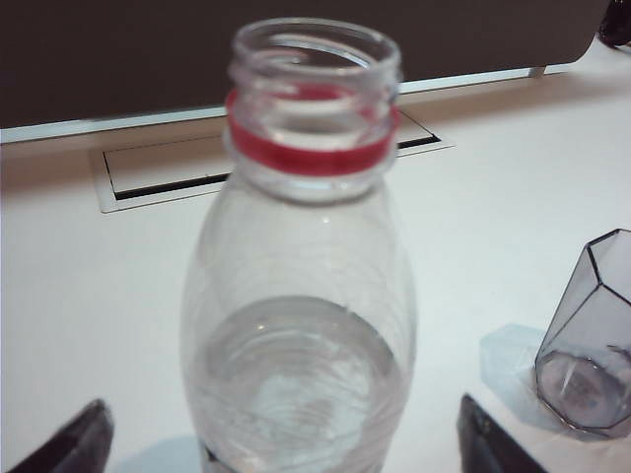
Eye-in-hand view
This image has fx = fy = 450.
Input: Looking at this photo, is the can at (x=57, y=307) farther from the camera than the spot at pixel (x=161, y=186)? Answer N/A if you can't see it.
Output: N/A
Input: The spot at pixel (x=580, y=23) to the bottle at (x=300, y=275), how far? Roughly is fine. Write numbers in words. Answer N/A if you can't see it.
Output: six hundred forty-nine millimetres
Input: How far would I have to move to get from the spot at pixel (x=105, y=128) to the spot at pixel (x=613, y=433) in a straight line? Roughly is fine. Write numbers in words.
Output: five hundred thirty-six millimetres
